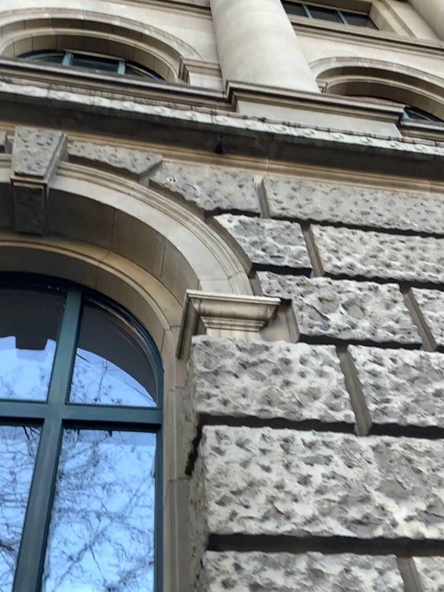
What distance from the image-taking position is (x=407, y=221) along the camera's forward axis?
399 cm

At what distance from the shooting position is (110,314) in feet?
14.0

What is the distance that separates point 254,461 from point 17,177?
2228 mm

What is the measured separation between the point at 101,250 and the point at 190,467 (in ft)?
5.65

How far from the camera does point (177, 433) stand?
9.44ft

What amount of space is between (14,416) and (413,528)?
1858mm

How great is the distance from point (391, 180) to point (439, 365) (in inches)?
69.2

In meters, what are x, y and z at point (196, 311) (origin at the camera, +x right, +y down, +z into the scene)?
(-0.11, 0.07, 3.10)

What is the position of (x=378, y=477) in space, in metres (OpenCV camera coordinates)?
(0.57, 0.66, 2.43)

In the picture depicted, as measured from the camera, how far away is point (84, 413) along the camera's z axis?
328cm

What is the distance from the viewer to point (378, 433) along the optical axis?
260 centimetres

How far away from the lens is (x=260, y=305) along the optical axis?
3.13m

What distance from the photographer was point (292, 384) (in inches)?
107

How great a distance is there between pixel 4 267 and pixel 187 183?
1113 millimetres

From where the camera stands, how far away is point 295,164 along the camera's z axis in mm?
4366

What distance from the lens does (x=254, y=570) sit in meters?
2.05

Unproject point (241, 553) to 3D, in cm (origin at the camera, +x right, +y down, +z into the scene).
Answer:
(6, 81, 210)

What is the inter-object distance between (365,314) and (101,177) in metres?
1.71
